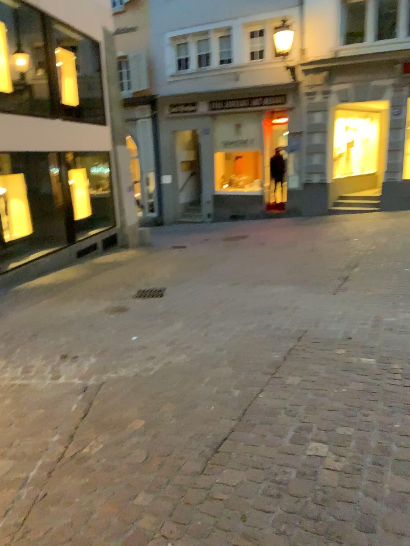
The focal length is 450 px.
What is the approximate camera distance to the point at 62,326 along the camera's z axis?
4.67m

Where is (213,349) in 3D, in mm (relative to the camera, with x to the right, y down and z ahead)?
(77, 678, 3719)

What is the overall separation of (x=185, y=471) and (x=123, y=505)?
325 millimetres

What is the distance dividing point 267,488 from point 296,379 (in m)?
1.09

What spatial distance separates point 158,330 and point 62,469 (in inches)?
83.8

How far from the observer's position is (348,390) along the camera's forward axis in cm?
275

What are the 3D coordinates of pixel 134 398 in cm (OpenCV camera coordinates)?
(-46, 87, 298)

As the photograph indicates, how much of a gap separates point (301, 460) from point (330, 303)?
8.73 ft

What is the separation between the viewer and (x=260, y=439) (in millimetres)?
2350

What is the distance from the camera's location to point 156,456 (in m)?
2.32

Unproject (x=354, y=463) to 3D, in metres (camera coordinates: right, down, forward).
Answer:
(0.68, 0.89, 2.06)

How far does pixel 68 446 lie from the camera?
2.49 m

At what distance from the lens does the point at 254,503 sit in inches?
74.3

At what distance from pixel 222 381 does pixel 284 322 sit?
128 cm

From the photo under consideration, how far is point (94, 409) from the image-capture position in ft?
9.45

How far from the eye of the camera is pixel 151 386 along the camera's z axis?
3.15 meters

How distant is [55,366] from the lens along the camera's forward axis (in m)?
3.62
